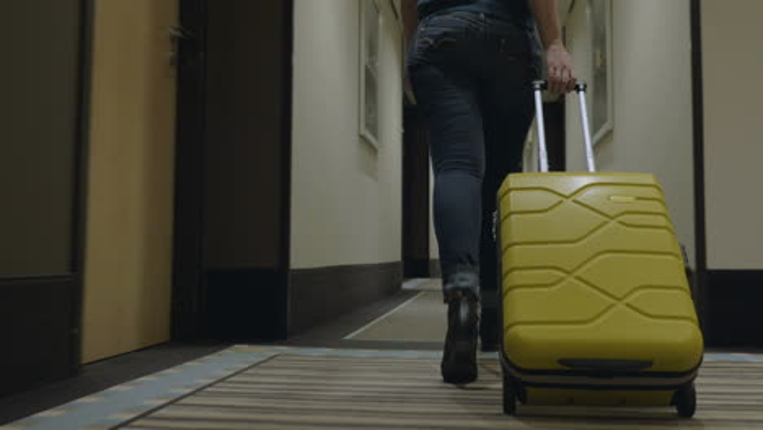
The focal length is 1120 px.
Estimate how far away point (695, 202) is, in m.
3.891
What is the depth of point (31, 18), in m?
2.848
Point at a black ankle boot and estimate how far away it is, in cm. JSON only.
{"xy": [460, 337], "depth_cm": 280.8}
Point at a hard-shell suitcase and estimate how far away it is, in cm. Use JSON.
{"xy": [594, 290], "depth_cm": 248.9}
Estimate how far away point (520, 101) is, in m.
3.053
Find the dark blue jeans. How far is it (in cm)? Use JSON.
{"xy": [473, 126], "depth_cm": 296.8}
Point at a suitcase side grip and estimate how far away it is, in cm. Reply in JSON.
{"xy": [605, 365], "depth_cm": 241.5}
